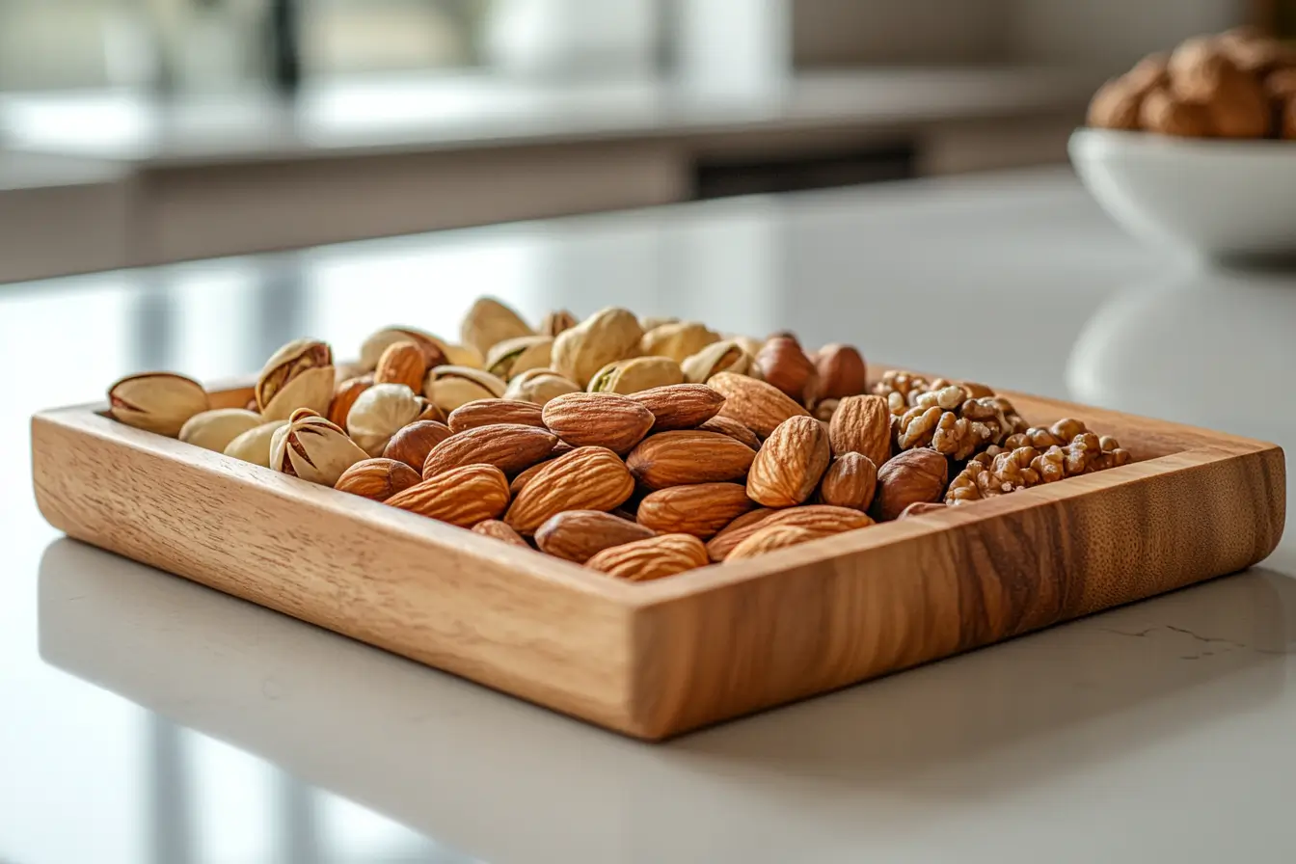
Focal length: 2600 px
Query: the almond @ <790, 517> or the split pistachio shell @ <157, 402> nearer to camera
Format: JSON
Result: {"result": "almond"}
Query: Looking at the picture, what's the actual width of the split pistachio shell @ <157, 402> (meters)? Format: JSON
Result: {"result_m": 0.012}
Query: Could you work out the distance between the hazelnut @ <908, 482> and the almond @ <790, 517> (meters)? Format: JSON
Result: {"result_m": 0.033}
